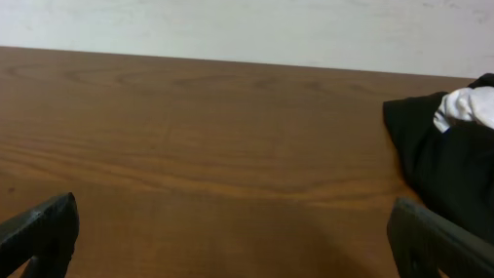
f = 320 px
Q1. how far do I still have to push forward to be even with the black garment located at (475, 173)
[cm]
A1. 18.8

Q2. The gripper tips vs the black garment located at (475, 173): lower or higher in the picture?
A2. lower

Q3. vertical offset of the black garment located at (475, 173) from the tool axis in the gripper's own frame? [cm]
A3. 12.2 down

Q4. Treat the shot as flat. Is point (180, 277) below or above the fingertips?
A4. below

